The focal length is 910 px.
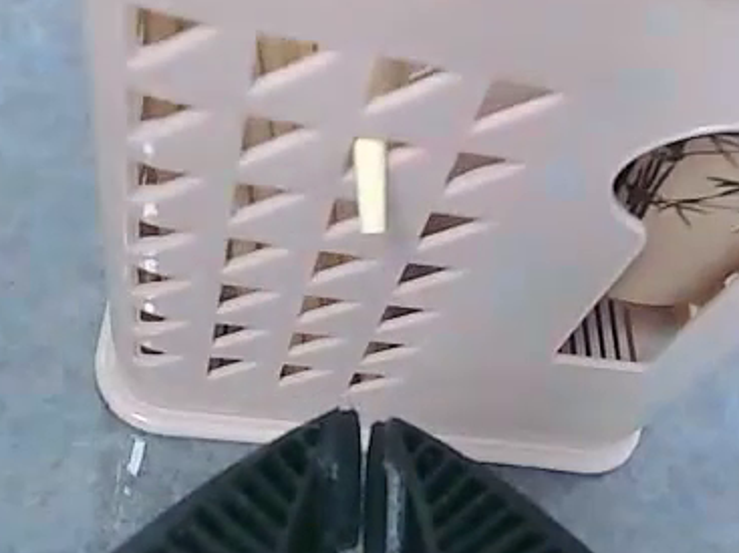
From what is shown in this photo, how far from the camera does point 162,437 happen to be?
8.69 inches

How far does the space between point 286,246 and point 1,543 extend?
0.323 feet

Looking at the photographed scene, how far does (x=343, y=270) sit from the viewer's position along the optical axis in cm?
17.0

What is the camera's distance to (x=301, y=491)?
0.11m

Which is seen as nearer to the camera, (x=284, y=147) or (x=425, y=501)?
(x=425, y=501)

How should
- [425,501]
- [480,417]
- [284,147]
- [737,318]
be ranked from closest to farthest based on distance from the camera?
[425,501] → [284,147] → [737,318] → [480,417]

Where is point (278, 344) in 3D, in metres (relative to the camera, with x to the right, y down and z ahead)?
(-0.019, 0.015, 0.196)

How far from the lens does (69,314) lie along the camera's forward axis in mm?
232

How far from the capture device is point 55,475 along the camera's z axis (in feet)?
0.70

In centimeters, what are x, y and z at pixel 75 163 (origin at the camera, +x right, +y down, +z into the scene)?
(-8.0, -3.1, 25.5)

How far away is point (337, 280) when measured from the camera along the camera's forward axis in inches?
6.82

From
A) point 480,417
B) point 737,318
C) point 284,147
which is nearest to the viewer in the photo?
point 284,147

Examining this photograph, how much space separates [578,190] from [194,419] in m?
0.12

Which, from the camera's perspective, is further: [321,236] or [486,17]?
[321,236]

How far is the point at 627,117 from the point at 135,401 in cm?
14.4

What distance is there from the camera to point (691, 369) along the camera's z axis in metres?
0.20

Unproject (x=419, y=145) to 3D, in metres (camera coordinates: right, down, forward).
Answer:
(0.008, -0.020, 0.136)

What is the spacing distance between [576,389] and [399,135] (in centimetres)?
9.9

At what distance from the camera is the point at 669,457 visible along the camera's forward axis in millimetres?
242

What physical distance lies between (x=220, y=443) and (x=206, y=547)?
126 mm

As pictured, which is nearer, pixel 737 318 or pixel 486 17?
pixel 486 17

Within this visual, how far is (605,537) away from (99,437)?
125 millimetres

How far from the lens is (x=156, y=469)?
0.22 meters
